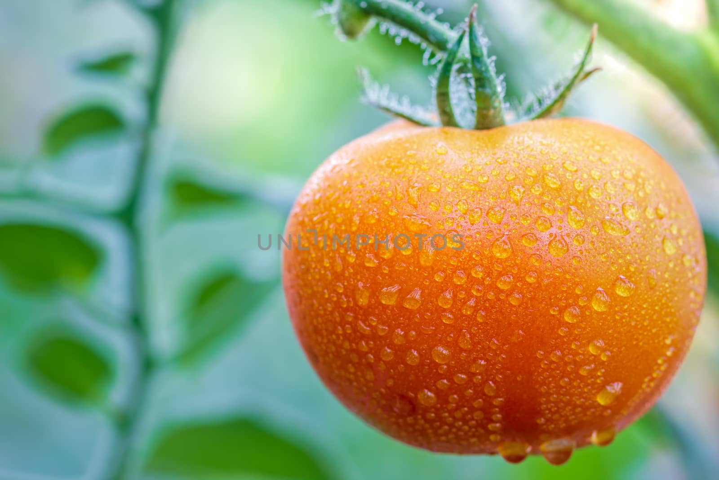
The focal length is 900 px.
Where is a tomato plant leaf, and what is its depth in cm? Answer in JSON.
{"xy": [220, 311], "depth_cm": 26.5}
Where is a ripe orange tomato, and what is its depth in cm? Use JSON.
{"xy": [498, 283], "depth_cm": 14.2}
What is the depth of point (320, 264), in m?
0.153
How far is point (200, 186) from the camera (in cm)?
26.9
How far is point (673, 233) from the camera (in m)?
0.152
